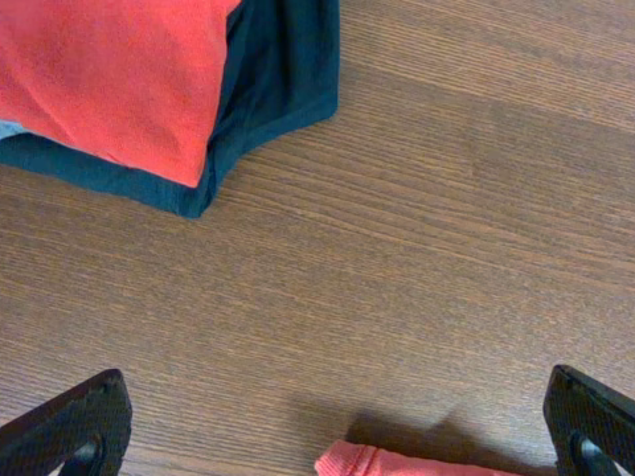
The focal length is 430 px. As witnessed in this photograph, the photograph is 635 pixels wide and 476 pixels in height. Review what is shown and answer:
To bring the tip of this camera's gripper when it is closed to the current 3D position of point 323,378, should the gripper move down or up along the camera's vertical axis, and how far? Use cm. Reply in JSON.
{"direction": "down", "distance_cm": 4.7}

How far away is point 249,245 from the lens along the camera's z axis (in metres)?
0.258

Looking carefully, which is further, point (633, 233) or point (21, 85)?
point (633, 233)

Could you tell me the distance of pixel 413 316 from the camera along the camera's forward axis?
252 mm

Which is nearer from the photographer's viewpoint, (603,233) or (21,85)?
(21,85)

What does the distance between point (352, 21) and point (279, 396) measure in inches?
9.33

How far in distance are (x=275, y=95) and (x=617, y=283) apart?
0.236m

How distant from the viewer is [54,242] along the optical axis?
258 millimetres

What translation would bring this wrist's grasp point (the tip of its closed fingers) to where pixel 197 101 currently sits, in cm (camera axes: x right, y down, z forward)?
(-5.1, -8.8, 7.7)

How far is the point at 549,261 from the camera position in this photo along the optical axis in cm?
25.6

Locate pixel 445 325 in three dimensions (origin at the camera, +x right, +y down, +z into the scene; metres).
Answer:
(0.076, 0.052, 0.251)

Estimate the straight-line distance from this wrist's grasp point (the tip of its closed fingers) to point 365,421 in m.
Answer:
0.166

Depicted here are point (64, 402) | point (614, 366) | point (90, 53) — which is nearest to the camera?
point (64, 402)

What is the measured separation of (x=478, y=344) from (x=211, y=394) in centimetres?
15.8

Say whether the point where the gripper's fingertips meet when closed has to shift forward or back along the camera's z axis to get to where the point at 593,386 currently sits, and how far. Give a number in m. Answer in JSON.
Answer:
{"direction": "back", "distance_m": 0.018}

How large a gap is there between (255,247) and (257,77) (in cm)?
9.9

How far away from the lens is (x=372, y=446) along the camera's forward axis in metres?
0.242

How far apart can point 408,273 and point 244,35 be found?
16.8 centimetres

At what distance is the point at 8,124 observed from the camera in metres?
0.219

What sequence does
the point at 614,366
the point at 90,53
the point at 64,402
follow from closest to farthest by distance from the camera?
1. the point at 64,402
2. the point at 90,53
3. the point at 614,366

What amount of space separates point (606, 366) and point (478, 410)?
84 millimetres

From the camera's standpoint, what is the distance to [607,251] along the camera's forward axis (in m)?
0.256

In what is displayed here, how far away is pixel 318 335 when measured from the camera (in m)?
0.250

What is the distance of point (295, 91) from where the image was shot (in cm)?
25.0

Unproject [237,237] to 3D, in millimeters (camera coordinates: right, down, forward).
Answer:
(-47, 0, 258)

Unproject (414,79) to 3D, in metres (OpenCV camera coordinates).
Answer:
(0.063, -0.101, 0.272)

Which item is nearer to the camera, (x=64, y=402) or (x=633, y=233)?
(x=64, y=402)
